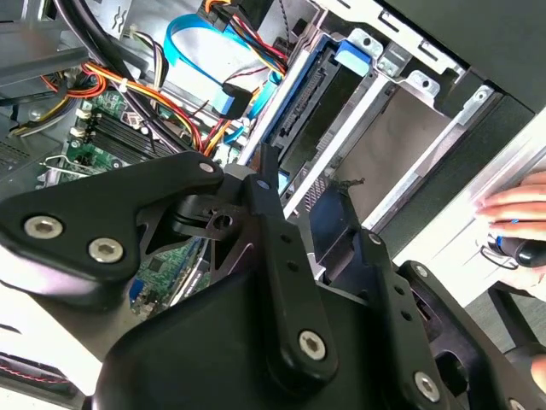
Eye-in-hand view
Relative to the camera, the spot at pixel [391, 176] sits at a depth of 9.5 inches.
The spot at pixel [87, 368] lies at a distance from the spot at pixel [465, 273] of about 18.1 inches.
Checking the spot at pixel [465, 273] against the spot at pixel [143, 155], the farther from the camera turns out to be the spot at pixel [465, 273].
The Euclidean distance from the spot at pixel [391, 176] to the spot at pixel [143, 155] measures 9.3 inches.
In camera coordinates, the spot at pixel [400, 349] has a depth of 2.9 inches.
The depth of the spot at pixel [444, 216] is 15.2 inches.
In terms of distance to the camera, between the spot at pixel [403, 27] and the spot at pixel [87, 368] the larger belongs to the spot at pixel [403, 27].
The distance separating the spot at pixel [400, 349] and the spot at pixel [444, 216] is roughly 14.0 inches.
